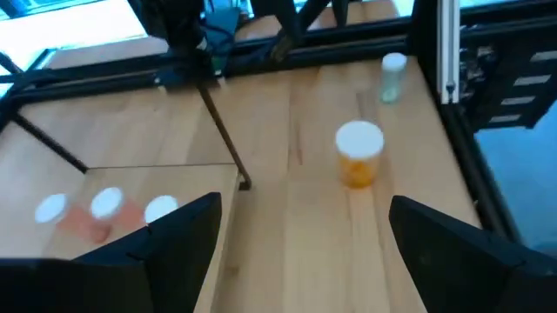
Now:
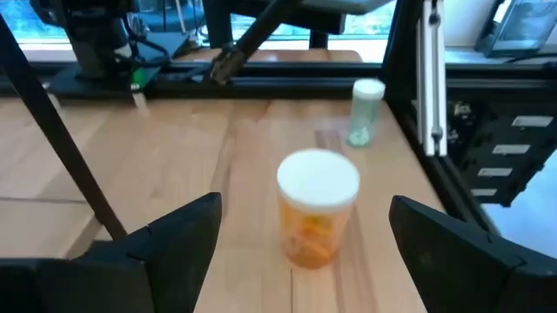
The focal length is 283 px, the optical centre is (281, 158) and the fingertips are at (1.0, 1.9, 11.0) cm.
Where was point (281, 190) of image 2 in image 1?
[337, 148]
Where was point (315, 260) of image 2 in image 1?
[361, 184]
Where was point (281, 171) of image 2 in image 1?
[337, 137]
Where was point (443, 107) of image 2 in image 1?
[456, 63]
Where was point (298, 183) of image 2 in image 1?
[348, 144]
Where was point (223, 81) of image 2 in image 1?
[280, 58]
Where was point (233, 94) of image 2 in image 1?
[290, 66]
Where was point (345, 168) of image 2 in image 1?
[375, 133]
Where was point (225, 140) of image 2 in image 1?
[290, 105]
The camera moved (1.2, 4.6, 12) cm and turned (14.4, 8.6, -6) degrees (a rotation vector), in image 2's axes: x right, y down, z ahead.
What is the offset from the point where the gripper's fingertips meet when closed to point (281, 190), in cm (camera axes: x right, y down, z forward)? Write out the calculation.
Match in image 1: (337, 148)
Lens distortion: small
Without the rotation = (337, 148) rotated by (-14.4, -8.6, 6) degrees = (291, 223)
Shift in y = 223 - 190 = 33 px
Pixels from centre = 223 - 158 = 65 px
Depth = (focal length * move down - pixels from centre * move ahead) / shift = (283 * 4.6 - 65 * 12) / 33 = (1301.8 - 780) / 33 = 521.8 / 33 = 15.8 cm
Right of the camera = (x - centre x) * depth / focal length = (281 - 281) * 15.8 / 283 = 0.0 cm
Down from the camera = (y - centre y) * depth / focal length = (190 - 158) * 15.8 / 283 = 1.8 cm
From the fingertips = (right, down, depth) - fingertips = (0.0, 1.8, 15.8) - (1.0, 1.9, 11.0) = (-1.0, -0.1, 4.8) cm
Is that point where the fingertips would close? no
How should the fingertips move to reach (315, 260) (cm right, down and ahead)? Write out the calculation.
Match in image 1: (361, 184)
Lens distortion: small
Without the rotation = (361, 184) rotated by (-14.4, -8.6, 6) degrees = (313, 264)
Shift in y = 264 - 260 = 4 px, too small to triangulate
Estimated depth ~ 17.7 cm
Right of the camera = (x - centre x) * depth / focal length = (315 - 281) * 17.7 / 283 = 2.1 cm
Down from the camera = (y - centre y) * depth / focal length = (260 - 158) * 17.7 / 283 = 6.4 cm
From the fingertips = (right, down, depth) - fingertips = (2.1, 6.4, 17.7) - (1.0, 1.9, 11.0) = (1.1, 4.5, 6.7) cm
Is that point where the fingertips would close? no
